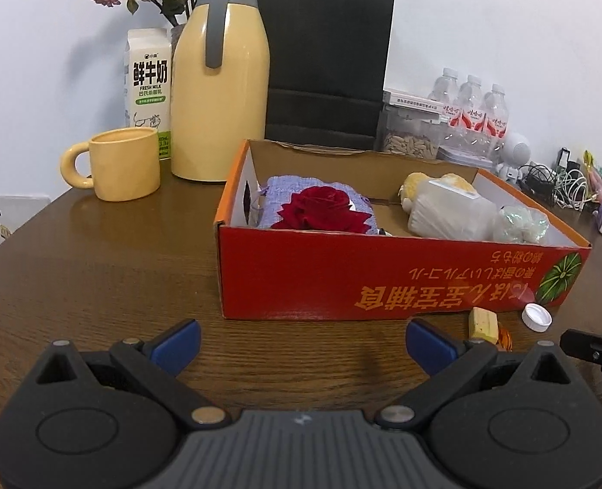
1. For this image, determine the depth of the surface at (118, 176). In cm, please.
33.5 cm
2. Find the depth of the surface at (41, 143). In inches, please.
24.1 in
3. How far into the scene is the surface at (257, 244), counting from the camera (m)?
0.175 m
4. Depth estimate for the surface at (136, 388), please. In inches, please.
2.9 in
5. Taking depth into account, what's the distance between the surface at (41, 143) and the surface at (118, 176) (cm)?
57.3 cm
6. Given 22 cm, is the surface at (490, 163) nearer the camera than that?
Nope
